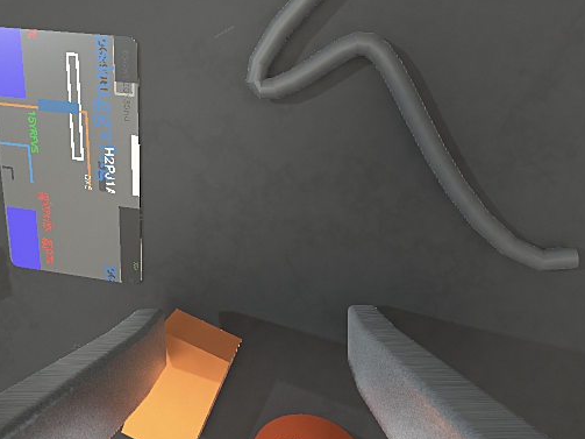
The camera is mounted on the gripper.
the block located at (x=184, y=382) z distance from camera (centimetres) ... 16.1
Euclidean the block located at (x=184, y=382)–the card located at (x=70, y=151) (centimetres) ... 9.0
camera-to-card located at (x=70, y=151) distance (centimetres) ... 16.0
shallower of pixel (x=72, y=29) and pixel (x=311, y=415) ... pixel (x=72, y=29)
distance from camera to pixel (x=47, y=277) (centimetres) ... 17.7
